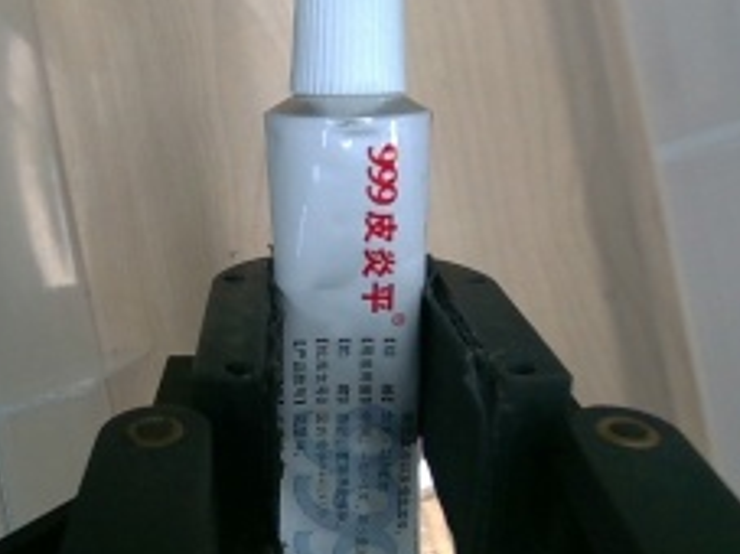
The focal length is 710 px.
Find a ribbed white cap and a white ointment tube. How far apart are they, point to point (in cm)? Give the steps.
Ribbed white cap: pixel (350, 27), depth: about 8.9 cm
White ointment tube: pixel (347, 259), depth: about 8.8 cm
Offset across the image: about 2.9 cm
Depth offset = 8.9 - 8.8 = 0.1 cm
Distance = sqrt(offset across the image^2 + depth offset^2) = sqrt(2.9^2 + 0.1^2) = 2.9 cm
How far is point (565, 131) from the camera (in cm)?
22.8
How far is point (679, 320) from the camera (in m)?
0.229
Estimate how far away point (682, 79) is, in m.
0.232
